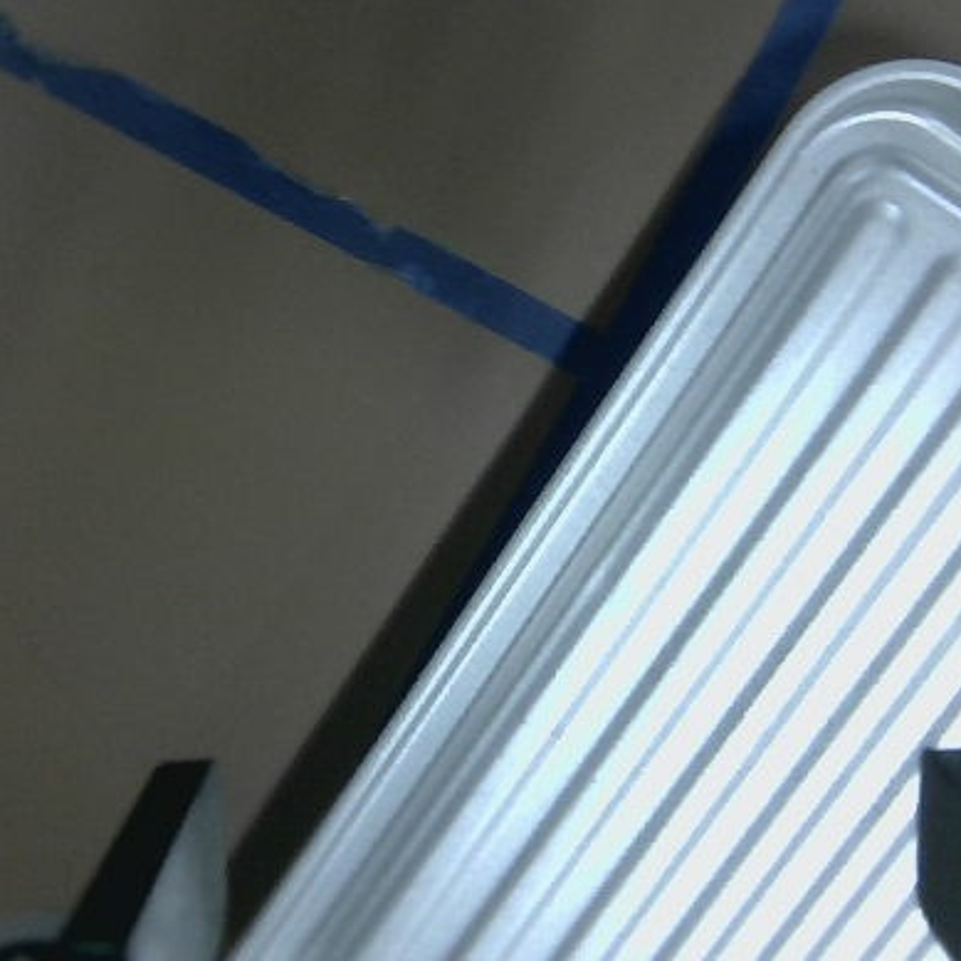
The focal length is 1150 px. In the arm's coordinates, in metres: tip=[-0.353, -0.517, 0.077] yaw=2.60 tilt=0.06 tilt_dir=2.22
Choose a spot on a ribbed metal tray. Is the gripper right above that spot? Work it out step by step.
Ribbed metal tray: at (912, 485)
Where the gripper would land: (515, 598)
Offset right in the picture ~ 0.083 m
Offset up in the picture ~ 0.022 m
Picture right, in the arm's axes = (cos(yaw), sin(yaw)) = (cos(2.60), sin(2.60)) = (-0.857, 0.516)
Picture up, in the arm's axes = (-sin(yaw), cos(yaw)) = (-0.516, -0.857)
Move = offset right * picture right + offset up * picture up = 0.083 * (-0.857, 0.516) + 0.022 * (-0.516, -0.857) = (-0.082, 0.024) m
New position = tip + move = (-0.353, -0.517) + (-0.082, 0.024) = (-0.435, -0.493) m
Distance to move = sqrt((-0.082)**2 + 0.024**2) = 0.085 m
Lined up (within 0.02 m)? 0.085 >= 0.02, so no
